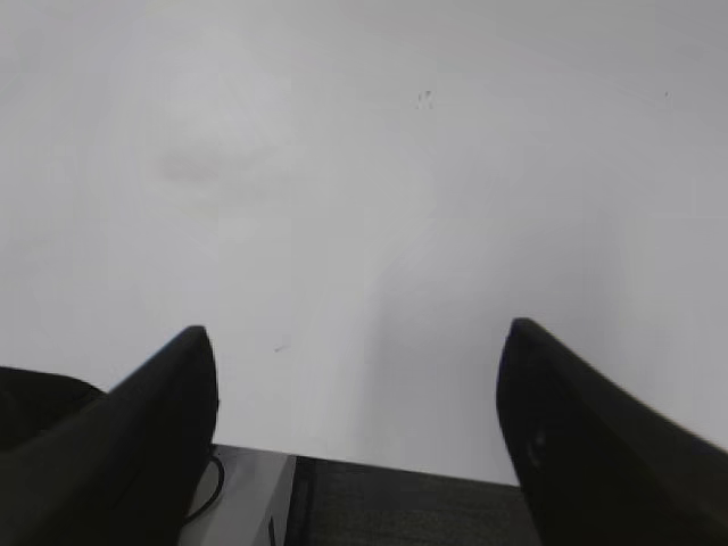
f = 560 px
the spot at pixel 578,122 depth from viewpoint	26.6 centimetres
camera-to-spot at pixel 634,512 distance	6.9 centimetres
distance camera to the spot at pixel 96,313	27.7 centimetres
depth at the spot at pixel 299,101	26.6 centimetres
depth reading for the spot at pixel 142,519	8.3 centimetres
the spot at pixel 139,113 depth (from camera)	26.7 centimetres
